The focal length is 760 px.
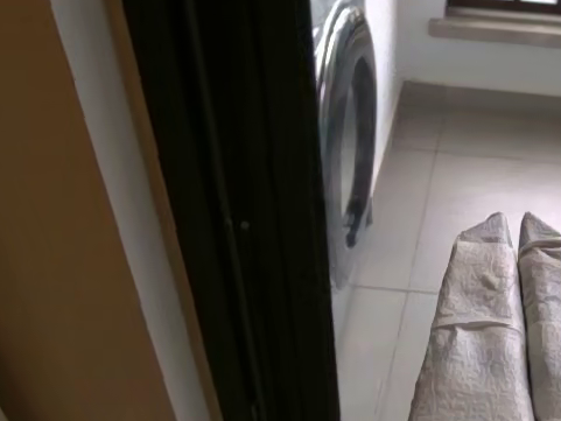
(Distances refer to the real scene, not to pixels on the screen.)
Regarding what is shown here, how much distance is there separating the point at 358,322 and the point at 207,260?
2.900 ft

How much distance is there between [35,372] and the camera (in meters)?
0.777

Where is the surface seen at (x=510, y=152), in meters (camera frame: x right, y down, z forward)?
(0.607, -0.155, 1.967)

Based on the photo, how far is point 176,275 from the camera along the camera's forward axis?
0.772 m

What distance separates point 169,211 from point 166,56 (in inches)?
6.01

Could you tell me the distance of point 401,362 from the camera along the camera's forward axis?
1.491m

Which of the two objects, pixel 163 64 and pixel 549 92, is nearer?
pixel 163 64

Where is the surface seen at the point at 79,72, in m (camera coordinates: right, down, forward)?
(-0.133, -0.093, 0.582)

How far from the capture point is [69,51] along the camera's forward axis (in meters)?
0.567

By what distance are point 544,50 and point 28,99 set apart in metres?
1.742

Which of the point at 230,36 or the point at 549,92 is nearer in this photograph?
the point at 230,36

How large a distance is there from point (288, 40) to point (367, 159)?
2.794 feet

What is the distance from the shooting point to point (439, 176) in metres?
1.924

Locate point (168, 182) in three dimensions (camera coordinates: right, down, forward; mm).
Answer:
(-93, -22, 712)

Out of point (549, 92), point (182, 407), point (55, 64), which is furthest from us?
point (549, 92)

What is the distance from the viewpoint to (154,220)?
2.372 feet

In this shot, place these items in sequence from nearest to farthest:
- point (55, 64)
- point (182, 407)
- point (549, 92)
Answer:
point (55, 64) < point (182, 407) < point (549, 92)

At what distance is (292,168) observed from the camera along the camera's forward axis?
751 mm

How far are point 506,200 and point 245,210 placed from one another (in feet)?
3.891

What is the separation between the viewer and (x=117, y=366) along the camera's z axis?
746 mm

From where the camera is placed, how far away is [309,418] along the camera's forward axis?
970 mm

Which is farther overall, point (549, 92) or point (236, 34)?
point (549, 92)

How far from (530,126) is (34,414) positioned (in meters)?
1.593
